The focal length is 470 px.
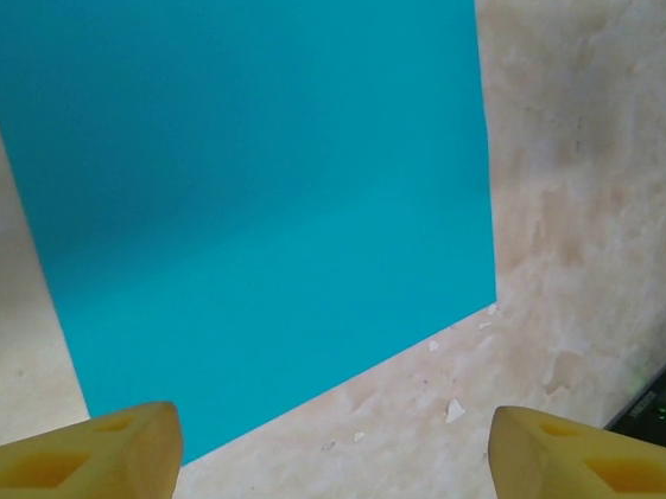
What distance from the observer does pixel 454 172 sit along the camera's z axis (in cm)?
22.0

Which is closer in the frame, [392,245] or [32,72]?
[32,72]

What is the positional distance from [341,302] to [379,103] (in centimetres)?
8.1

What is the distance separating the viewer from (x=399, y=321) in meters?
0.207

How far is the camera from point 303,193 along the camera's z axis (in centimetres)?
17.1

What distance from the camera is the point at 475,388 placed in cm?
24.8

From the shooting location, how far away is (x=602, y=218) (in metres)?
0.317

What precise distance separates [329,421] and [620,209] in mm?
270

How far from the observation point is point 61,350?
5.04 inches

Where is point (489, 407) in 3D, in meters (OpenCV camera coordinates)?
(0.087, 0.088, 0.257)

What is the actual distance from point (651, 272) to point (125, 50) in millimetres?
409

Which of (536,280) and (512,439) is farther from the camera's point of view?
(536,280)

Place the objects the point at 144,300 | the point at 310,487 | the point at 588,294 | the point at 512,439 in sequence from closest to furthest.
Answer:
1. the point at 512,439
2. the point at 144,300
3. the point at 310,487
4. the point at 588,294

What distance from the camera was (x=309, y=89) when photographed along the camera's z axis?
0.552 ft

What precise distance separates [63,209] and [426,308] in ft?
0.503

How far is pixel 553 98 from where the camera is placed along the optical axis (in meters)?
0.266

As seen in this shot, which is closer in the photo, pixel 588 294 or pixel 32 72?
pixel 32 72

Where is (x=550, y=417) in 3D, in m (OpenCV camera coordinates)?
(0.040, 0.031, 0.084)

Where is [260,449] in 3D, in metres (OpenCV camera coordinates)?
(-0.027, 0.074, 0.170)

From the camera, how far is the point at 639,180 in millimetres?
347

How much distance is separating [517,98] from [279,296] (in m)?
0.168

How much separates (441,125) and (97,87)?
141 millimetres

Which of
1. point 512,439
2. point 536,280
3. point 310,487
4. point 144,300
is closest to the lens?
point 512,439
